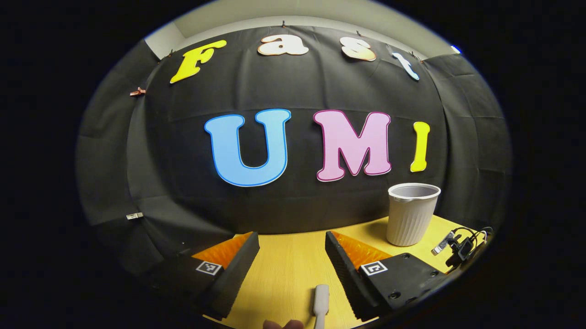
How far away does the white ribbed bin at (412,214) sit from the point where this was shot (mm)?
368 millimeters.

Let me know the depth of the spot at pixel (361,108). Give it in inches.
22.0 inches.

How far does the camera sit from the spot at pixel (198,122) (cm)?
51.2 centimeters.

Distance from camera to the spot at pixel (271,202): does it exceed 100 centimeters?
No.

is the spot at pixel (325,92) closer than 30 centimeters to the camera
No.

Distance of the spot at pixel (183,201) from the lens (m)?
0.562 meters.

